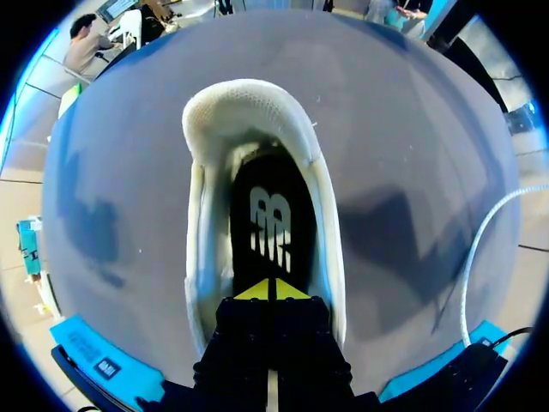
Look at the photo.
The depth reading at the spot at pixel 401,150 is 155 mm.
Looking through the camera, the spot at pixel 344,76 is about 158 mm away.
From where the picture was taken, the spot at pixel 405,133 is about 154 mm away.
